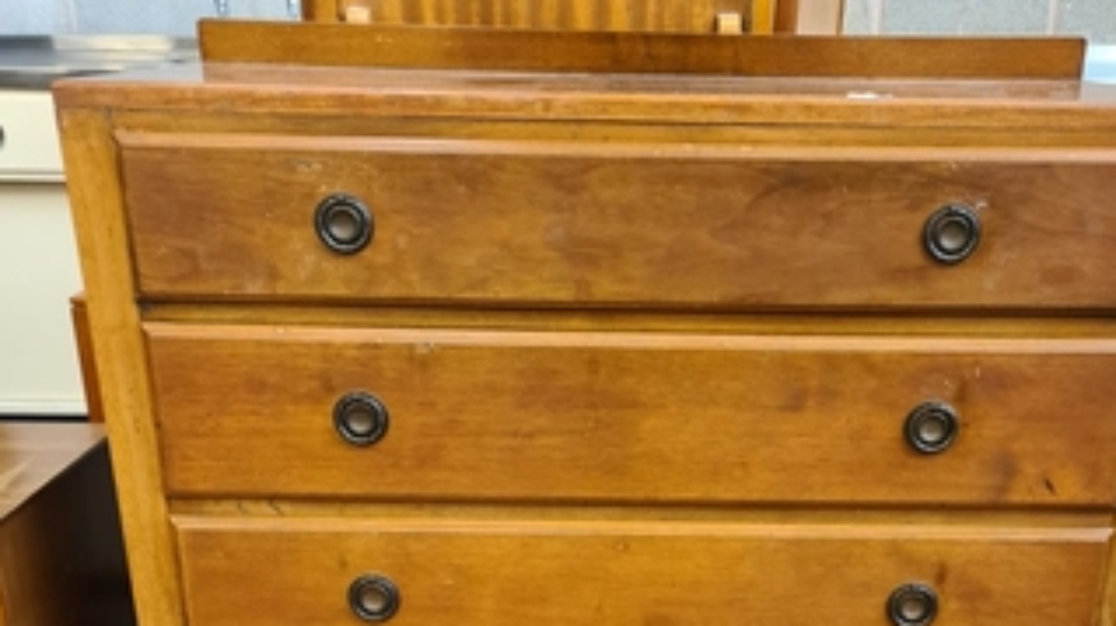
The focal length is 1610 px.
Estimate the distance between the camera and the third wooden drawer at (641, 592). I need it in cm. Digits only.
=> 154
How far does the camera sit from the drawer front at (648, 222) (cm)? Digits only.
=> 141
what is distance of the chest of drawers at (634, 452) to the camera
I need it in cm. Digits only.
=> 148
depth from camera for the second wooden drawer at (638, 417)
I need it in cm. Digits only.
=> 147
